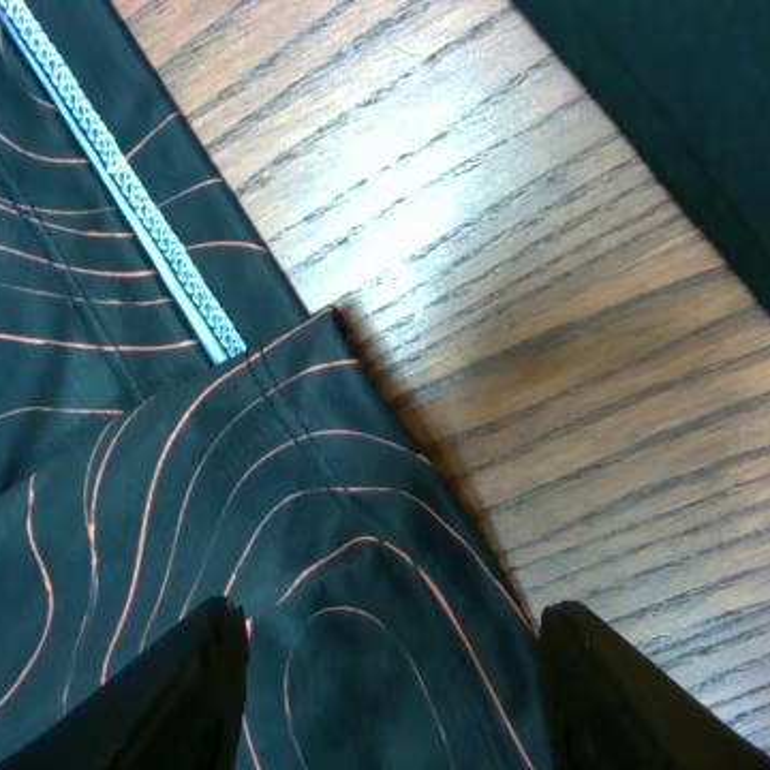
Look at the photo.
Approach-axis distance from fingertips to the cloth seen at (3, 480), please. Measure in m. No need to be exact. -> 0.06 metres.
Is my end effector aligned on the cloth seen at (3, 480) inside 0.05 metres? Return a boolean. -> False
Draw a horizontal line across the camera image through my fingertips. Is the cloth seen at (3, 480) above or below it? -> Above.
